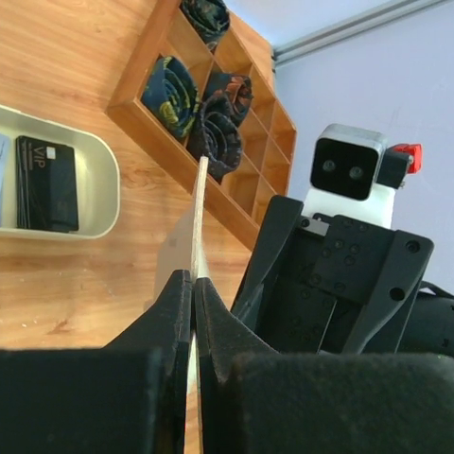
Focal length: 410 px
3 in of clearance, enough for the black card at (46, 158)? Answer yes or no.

yes

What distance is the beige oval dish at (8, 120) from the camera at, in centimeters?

34.7 cm, roughly.

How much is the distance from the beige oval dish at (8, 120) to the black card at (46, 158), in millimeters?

roughly 51 mm

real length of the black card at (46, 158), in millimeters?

Roughly 85 mm at its longest.

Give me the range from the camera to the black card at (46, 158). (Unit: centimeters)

That's 38.7 cm.

